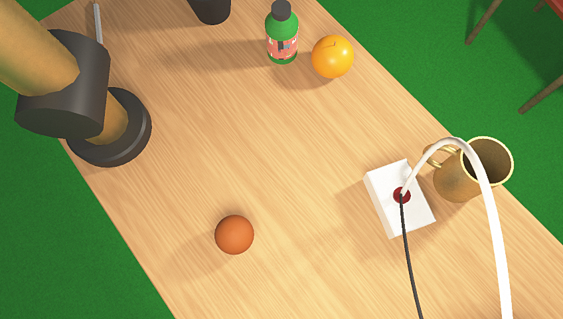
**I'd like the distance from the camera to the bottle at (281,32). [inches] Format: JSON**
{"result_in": 24.0}

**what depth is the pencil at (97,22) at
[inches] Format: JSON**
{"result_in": 28.0}

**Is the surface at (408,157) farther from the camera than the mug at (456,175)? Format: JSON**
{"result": true}

